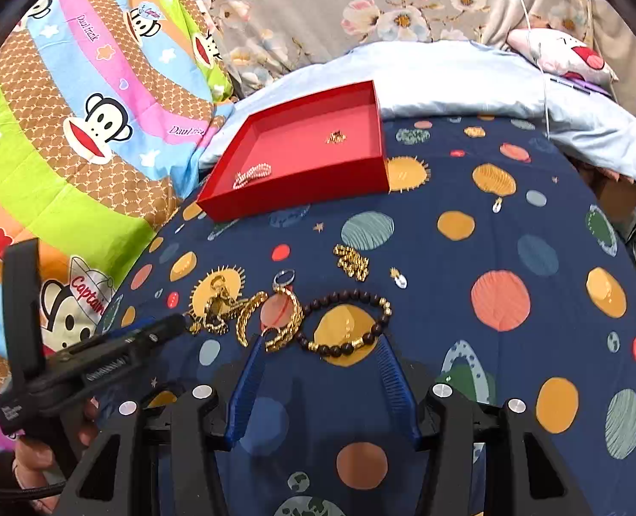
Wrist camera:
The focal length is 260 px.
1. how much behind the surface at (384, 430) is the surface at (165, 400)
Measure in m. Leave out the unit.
0.057
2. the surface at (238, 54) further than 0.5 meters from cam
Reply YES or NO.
YES.
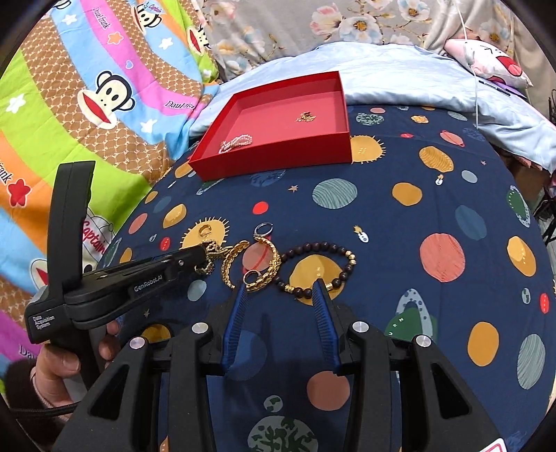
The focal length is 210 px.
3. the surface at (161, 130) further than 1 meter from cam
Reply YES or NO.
NO.
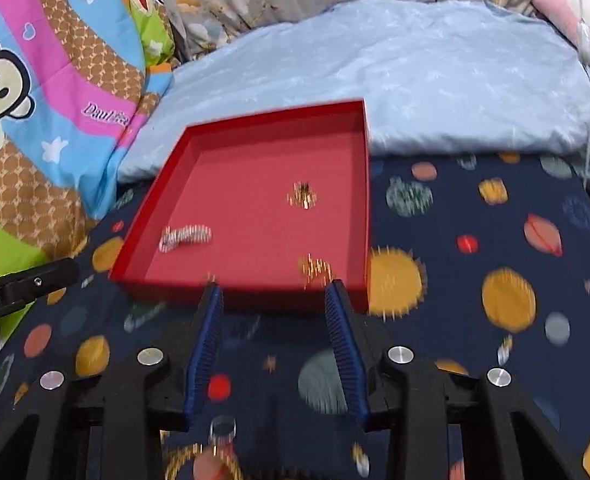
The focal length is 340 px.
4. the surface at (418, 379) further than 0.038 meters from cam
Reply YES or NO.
YES.
